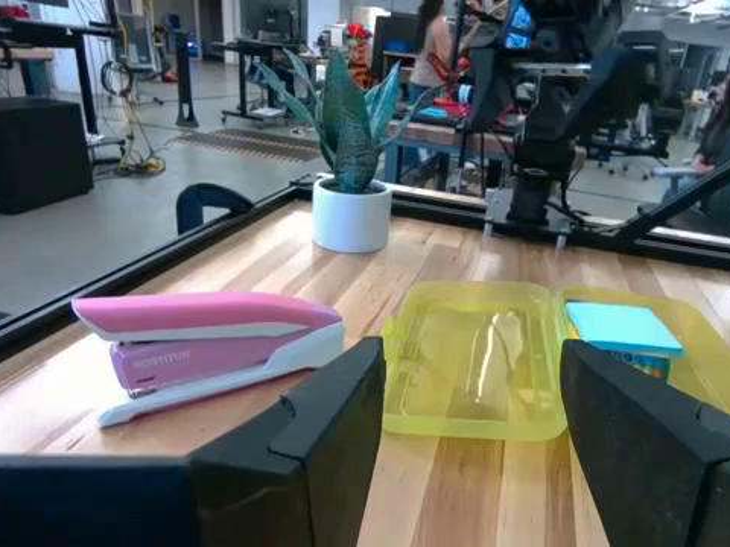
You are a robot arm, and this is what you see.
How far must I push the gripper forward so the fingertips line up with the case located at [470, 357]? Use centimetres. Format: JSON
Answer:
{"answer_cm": 27.6}
